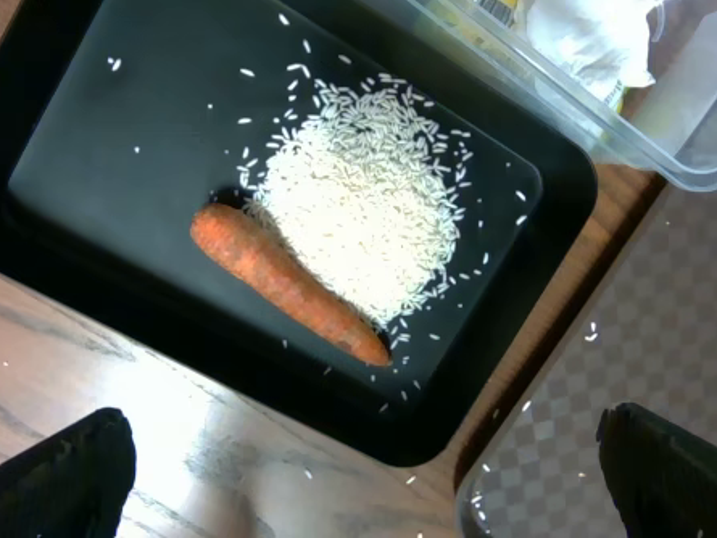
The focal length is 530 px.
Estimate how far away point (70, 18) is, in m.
0.243
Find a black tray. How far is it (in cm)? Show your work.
Position in the image: (71, 186)
Opposite edges: (2, 44), (530, 308)
Apparent size = √((530 − 2)² + (308 − 44)²) = 590 px
Real size ≈ 27.2 cm
Depth = focal length × real size / apparent size = 530 × 27.2 / 590 = 24.4 cm
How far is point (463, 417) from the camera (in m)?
0.268
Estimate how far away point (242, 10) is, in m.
0.264
